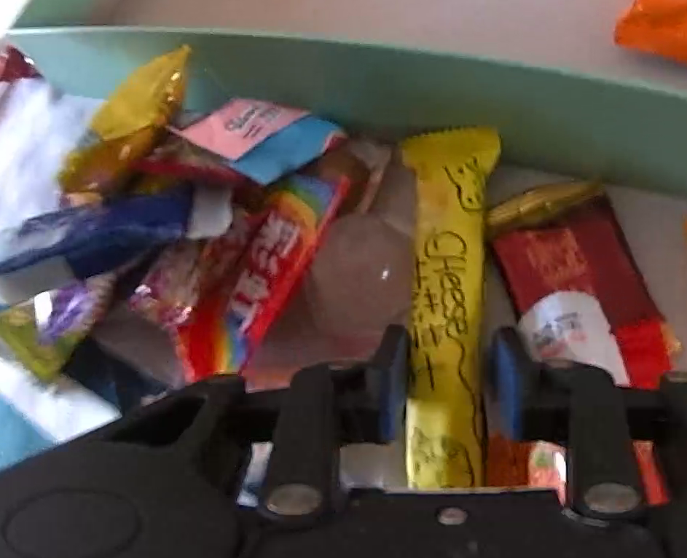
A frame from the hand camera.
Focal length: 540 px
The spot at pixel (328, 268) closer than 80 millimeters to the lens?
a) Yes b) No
b)
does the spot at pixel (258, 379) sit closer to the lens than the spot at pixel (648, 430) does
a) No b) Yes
a)
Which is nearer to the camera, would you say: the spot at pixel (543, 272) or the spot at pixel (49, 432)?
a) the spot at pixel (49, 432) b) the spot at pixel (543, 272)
b)
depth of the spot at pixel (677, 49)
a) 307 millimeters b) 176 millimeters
b)
